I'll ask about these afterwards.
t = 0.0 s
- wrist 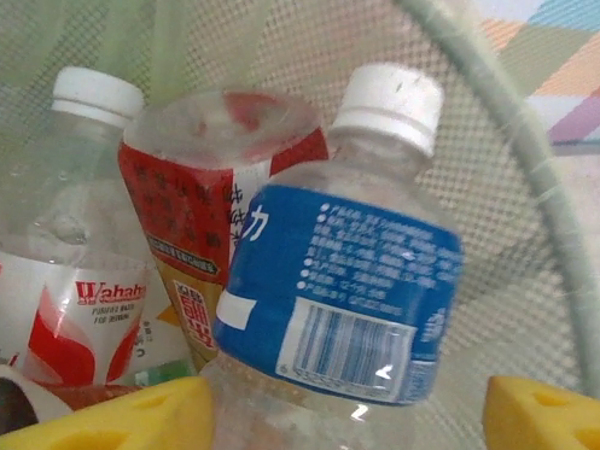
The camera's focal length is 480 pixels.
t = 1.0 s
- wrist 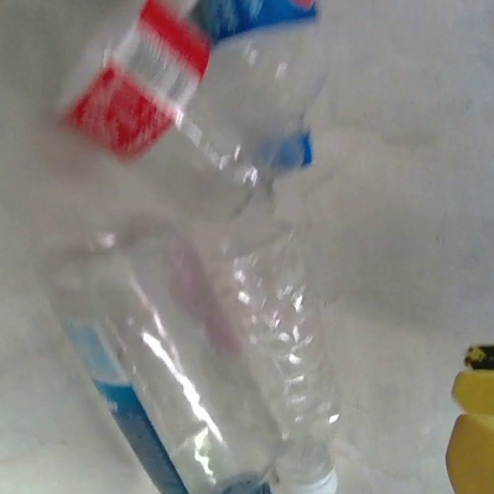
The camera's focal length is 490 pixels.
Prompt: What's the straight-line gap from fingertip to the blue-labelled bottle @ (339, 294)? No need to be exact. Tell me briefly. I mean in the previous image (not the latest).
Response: 1 inch, roughly.

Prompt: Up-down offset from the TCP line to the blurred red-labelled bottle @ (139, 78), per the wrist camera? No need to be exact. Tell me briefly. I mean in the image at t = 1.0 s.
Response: It's 2 inches up.

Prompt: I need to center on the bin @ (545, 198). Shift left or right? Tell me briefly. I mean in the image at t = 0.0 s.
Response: Hmm, right.

